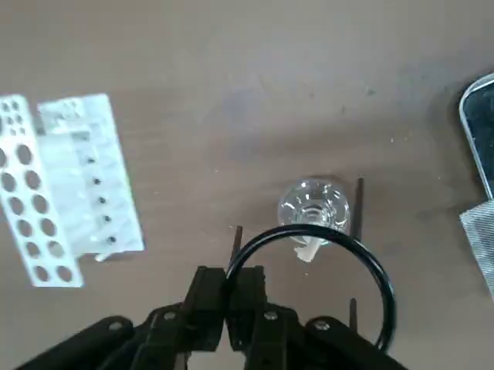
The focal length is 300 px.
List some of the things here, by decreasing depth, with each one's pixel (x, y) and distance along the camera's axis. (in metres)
clear glass: [321, 202], 0.368 m
white perforated plastic rack: [65, 193], 0.363 m

